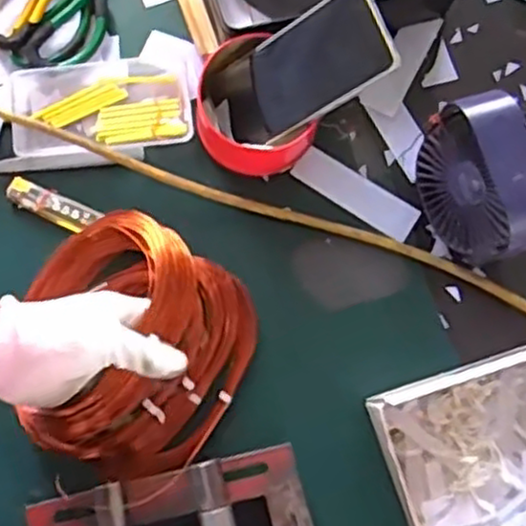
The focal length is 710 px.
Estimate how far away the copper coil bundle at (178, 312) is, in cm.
55.2
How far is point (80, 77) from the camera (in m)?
0.62
